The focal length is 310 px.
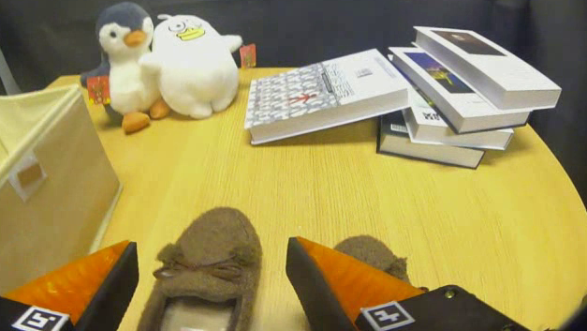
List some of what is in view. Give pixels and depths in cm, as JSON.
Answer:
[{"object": "books", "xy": [400, 95], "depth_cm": 39.9}, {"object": "round table", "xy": [315, 188], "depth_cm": 38.4}, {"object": "penguin toy", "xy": [125, 57], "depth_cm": 40.5}]

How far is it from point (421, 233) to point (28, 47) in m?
1.114

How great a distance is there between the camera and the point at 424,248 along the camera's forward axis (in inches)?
12.31

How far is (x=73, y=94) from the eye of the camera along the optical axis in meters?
0.245

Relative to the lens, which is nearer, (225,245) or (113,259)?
(113,259)

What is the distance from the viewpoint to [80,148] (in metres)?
0.265

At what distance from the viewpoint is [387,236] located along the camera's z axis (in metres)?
0.328

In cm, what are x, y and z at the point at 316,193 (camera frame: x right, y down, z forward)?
(3.0, 4.0, 37.8)

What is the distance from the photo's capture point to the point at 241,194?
1.232 feet

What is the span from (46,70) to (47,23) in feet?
0.611

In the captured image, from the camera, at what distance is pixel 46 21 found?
1.891ft

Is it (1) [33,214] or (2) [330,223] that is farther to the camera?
(2) [330,223]

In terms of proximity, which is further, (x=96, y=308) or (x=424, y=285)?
(x=424, y=285)

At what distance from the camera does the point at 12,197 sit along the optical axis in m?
0.161

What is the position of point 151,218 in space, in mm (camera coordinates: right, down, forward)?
(-168, 78, 342)

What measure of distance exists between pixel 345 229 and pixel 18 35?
1061mm

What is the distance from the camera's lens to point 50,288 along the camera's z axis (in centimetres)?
7.8

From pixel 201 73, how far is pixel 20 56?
0.770m
